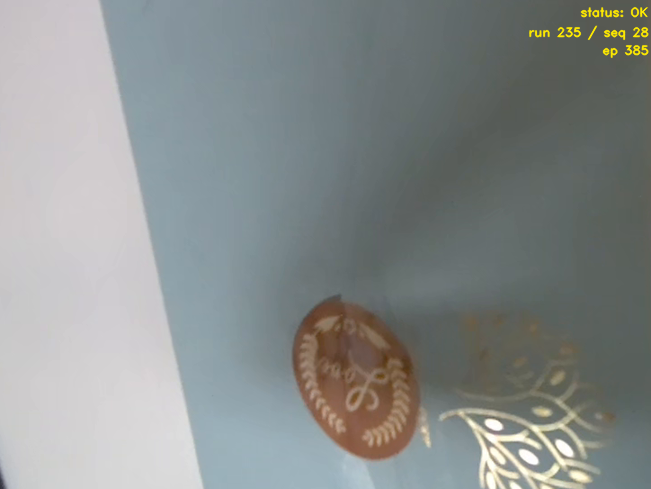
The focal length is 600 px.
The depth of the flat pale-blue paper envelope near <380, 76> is 0.100 m.
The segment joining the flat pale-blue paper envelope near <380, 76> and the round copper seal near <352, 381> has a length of 0.055 m.
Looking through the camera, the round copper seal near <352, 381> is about 0.121 m away.
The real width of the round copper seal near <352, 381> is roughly 0.031 m.
